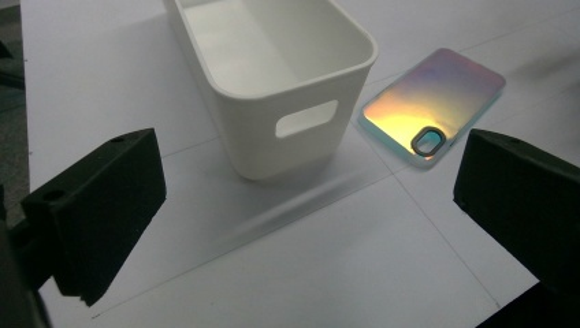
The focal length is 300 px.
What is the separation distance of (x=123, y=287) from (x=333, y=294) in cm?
12.9

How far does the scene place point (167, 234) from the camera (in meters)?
0.200

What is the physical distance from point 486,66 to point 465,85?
0.161ft

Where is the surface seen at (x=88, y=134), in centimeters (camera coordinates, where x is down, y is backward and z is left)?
(-2.4, -24.3, 16.6)

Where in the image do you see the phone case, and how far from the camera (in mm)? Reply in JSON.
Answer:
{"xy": [432, 104], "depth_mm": 263}

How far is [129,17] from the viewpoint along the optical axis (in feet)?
1.095

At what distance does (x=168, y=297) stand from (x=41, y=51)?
28.7 centimetres

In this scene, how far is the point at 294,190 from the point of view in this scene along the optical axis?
0.729 ft

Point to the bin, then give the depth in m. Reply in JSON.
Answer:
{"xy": [274, 70], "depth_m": 0.291}

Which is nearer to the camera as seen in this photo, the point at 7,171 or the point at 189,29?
the point at 189,29

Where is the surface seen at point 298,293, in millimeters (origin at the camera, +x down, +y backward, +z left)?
(80, -183, -5)

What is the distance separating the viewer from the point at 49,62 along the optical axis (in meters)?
0.288

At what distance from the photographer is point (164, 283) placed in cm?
18.3

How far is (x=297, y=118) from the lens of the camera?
25.9cm

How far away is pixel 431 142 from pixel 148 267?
0.741ft

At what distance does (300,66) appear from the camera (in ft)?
0.885

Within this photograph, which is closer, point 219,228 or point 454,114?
point 219,228

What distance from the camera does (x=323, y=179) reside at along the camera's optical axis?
0.229 metres

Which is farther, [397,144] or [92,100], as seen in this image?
[92,100]
